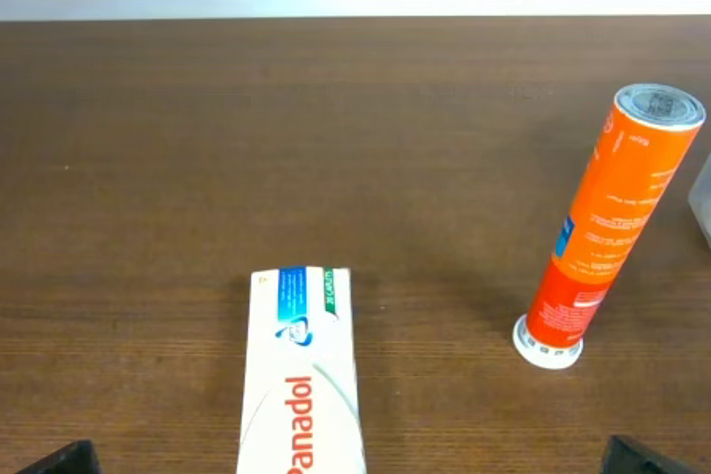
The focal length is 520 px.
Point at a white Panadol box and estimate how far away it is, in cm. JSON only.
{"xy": [302, 473], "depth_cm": 19.8}
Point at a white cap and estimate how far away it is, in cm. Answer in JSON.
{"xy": [552, 357], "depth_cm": 25.8}
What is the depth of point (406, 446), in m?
0.234
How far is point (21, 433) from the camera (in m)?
0.238
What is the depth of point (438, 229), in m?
0.330
